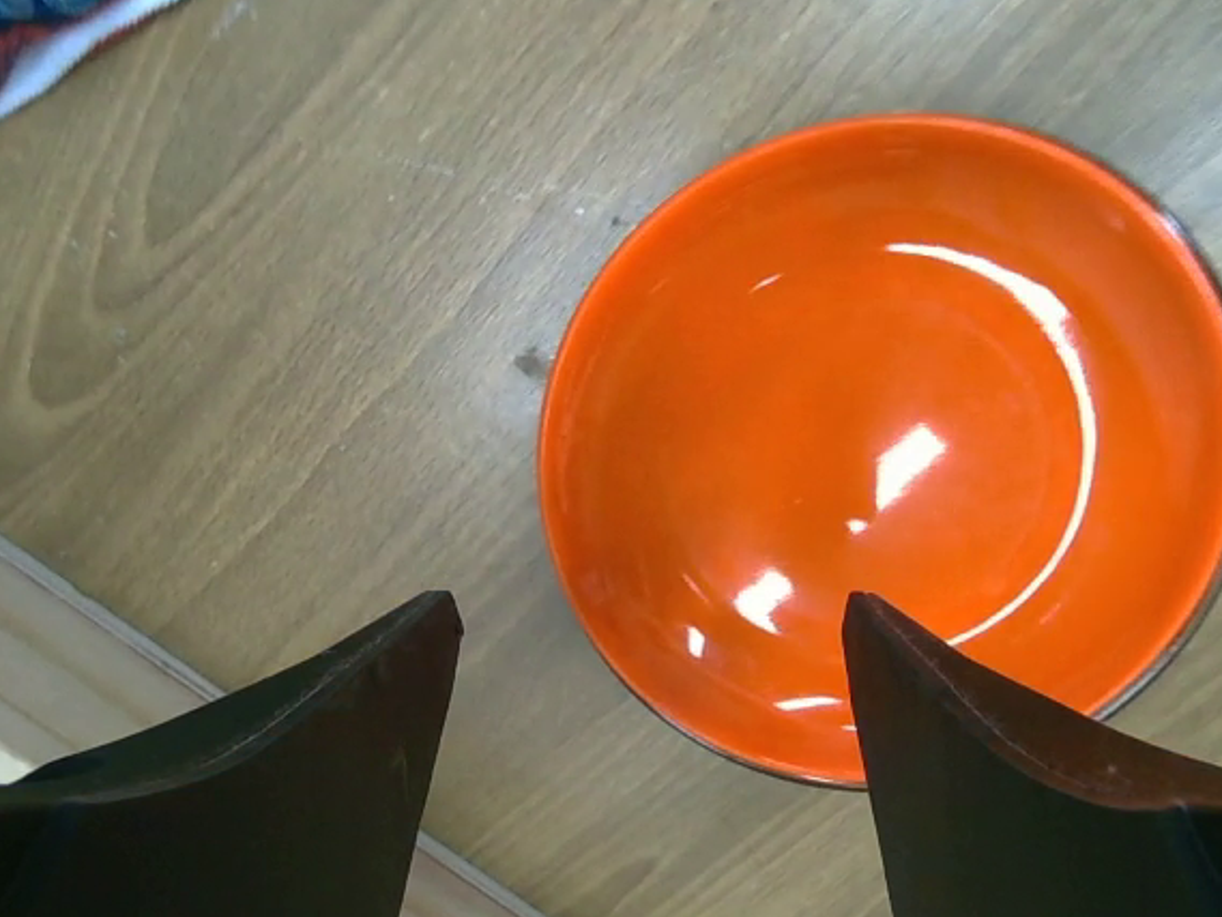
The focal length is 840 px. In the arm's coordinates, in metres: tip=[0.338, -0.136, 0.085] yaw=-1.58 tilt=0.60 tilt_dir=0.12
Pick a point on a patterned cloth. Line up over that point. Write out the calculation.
Patterned cloth: pixel (50, 24)
Going straight down, the gripper lands at: (679, 517)
Offset right in the image: about -0.135 m
Offset up in the image: about 0.110 m
Image right, in the arm's axes = (cos(yaw), sin(yaw)) = (cos(-1.58), sin(-1.58)) = (-0.009, -1.000)
Image up, in the arm's axes = (-sin(yaw), cos(yaw)) = (1.000, -0.009)
Move = offset right * image right + offset up * image up = -0.135 * (-0.009, -1.000) + 0.110 * (1.000, -0.009) = (0.111, 0.134) m
Target = tip + move = (0.338, -0.136) + (0.111, 0.134) = (0.449, -0.002) m
Distance to move = sqrt(0.111^2 + 0.134^2) = 0.174 m
Lined up before the move (within 0.02 m)? 0.174 >= 0.02, so no
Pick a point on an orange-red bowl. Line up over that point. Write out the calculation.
Orange-red bowl: pixel (909, 357)
Going straight down, the gripper lands at: (679, 517)
Offset right in the image: about 0.053 m
Offset up in the image: about 0.038 m
Image right, in the arm's axes = (cos(yaw), sin(yaw)) = (cos(-1.58), sin(-1.58)) = (-0.009, -1.000)
Image up, in the arm's axes = (-sin(yaw), cos(yaw)) = (1.000, -0.009)
Move = offset right * image right + offset up * image up = 0.053 * (-0.009, -1.000) + 0.038 * (1.000, -0.009) = (0.038, -0.053) m
Target = tip + move = (0.338, -0.136) + (0.038, -0.053) = (0.376, -0.189) m
Distance to move = sqrt(0.038^2 + (-0.053)^2) = 0.065 m
Lined up before the move (within 0.02 m)? 0.065 >= 0.02, so no
